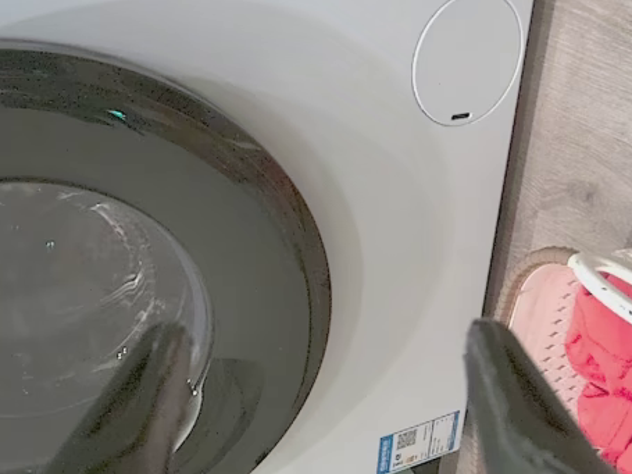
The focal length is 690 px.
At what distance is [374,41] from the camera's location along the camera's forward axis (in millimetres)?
544

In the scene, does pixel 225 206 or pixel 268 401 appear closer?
pixel 225 206

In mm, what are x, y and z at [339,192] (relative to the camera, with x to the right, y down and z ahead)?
(20, -39, 594)

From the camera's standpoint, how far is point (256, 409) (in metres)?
0.642

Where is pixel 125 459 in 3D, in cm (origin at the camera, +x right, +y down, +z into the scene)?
(-2.4, 2.8, 8.6)

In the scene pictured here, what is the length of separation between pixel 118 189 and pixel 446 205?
306 mm

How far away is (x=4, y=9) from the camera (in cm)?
43.6

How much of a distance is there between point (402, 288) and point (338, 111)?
0.205 meters

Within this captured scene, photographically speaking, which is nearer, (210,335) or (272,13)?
(272,13)

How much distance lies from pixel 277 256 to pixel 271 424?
186 millimetres

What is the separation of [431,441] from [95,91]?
0.573 metres

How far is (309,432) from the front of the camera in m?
0.723

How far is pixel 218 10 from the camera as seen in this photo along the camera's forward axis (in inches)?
19.19

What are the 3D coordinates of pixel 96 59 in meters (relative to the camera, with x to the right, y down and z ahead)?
(-0.141, -0.114, 0.437)

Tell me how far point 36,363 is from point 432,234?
37.8cm

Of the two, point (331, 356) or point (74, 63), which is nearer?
point (74, 63)

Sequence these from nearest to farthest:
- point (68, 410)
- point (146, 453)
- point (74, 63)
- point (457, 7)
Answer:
point (146, 453), point (74, 63), point (457, 7), point (68, 410)

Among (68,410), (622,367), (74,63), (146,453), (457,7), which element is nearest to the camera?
(146,453)

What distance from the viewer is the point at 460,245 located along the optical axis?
682 millimetres

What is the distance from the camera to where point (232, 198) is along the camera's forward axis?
0.527 meters

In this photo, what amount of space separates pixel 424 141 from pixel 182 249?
9.08 inches

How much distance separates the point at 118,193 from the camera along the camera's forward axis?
51.1 centimetres

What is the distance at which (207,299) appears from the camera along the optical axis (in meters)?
0.586
